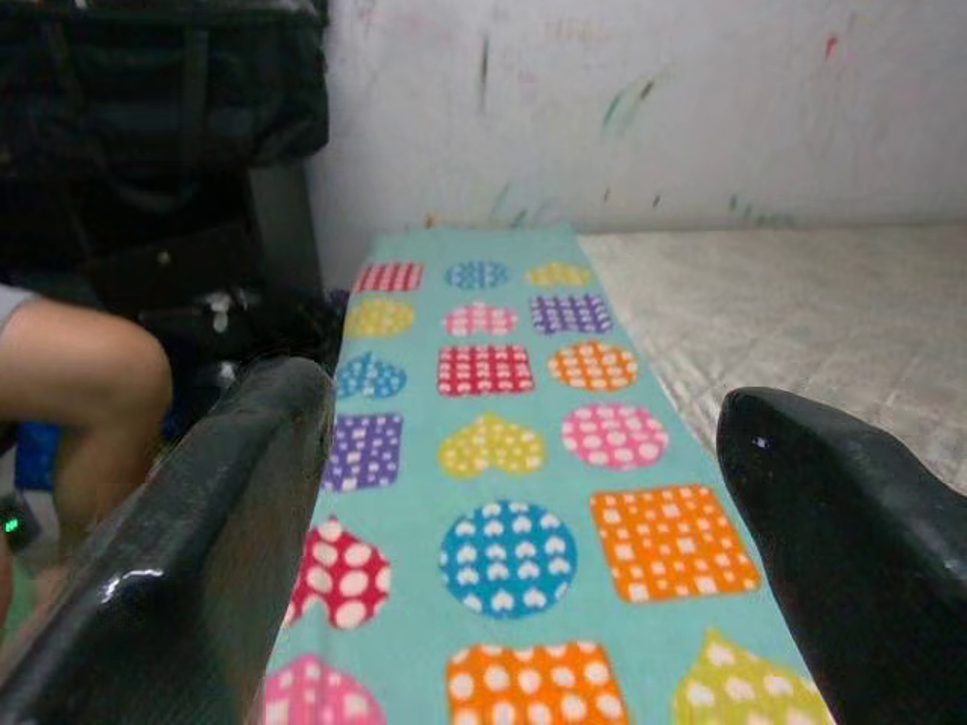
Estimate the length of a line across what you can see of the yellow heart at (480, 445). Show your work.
True size ≈ 12.2 cm
Edges: (439, 448), (543, 441)
Apparent size = √((543 − 439)² + (448 − 441)²) = 104 px
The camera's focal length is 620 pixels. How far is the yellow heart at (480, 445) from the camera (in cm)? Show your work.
Distance from the camera = focal length × true size / apparent size = 620 × 12.2 / 104 = 72.7 cm
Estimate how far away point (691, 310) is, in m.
1.034
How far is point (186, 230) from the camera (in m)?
0.992
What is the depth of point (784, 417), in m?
0.083
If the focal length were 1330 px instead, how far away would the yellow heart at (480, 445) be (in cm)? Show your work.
Distance from the camera = focal length × true size / apparent size = 1330 × 12.2 / 104 = 156.0 cm
